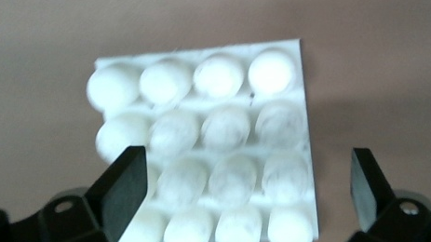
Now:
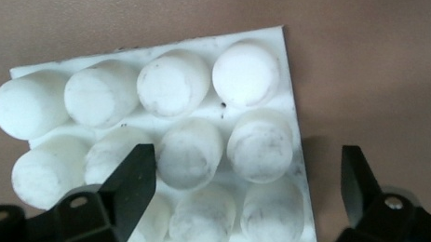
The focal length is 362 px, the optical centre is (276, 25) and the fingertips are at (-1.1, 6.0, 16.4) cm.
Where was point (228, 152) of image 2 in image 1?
[256, 128]
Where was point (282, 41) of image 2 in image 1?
[299, 50]
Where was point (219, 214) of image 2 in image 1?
[246, 174]
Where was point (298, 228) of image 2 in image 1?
[303, 187]
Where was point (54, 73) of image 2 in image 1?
[129, 64]
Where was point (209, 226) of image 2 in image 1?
[239, 182]
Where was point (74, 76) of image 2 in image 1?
[149, 68]
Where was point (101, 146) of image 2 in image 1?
[164, 120]
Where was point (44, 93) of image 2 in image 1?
[125, 79]
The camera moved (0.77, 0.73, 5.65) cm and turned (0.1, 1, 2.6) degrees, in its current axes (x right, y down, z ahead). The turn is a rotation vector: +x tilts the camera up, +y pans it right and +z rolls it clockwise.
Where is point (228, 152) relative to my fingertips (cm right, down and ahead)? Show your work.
Match in image 1: (256, 128)
Lens distortion: small
Without the rotation = (256, 128) rotated by (-0.1, -1, -2.6) degrees = (254, 130)
Shift in x = 254 − 228 = 26 px
Pixels from centre = 254 − 276 = -22 px
Depth = (focal length × move right − pixels from centre × move ahead) / shift = (362 × 0.77 − (-22) × 5.65) / 26 = (278.74 − (-124.3)) / 26 = 403.04 / 26 = 15.5 cm
Right of the camera = (x − centre x) × depth / focal length = (228 − 276) × 15.5 / 362 = -2.1 cm
Down from the camera = (y − centre y) × depth / focal length = (152 − 25) × 15.5 / 362 = 5.4 cm
From the fingertips = (right, down, depth) − fingertips = (-2.1, 5.4, 15.5) − (-1.1, 6.0, 16.4) = (-1.0, -0.6, -0.9) cm
Between the fingers? yes
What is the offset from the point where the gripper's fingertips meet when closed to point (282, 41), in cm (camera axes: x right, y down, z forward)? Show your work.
Match in image 1: (299, 50)
Lens distortion: small
Without the rotation = (299, 50) rotated by (-0.1, -1, -2.6) degrees = (294, 50)
Shift in x = 294 − 282 = 12 px
Pixels from centre = 294 − 276 = 18 px
Depth = (focal length × move right − pixels from centre × move ahead) / shift = (362 × 0.77 − 18 × 5.65) / 12 = (278.74 − 101.7) / 12 = 177.04 / 12 = 14.8 cm
Right of the camera = (x − centre x) × depth / focal length = (282 − 276) × 14.8 / 362 = 0.2 cm
Down from the camera = (y − centre y) × depth / focal length = (41 − 25) × 14.8 / 362 = 0.7 cm
From the fingertips = (right, down, depth) − fingertips = (0.2, 0.7, 14.8) − (-1.1, 6.0, 16.4) = (1.3, -5.3, -1.6) cm
Between the fingers? no
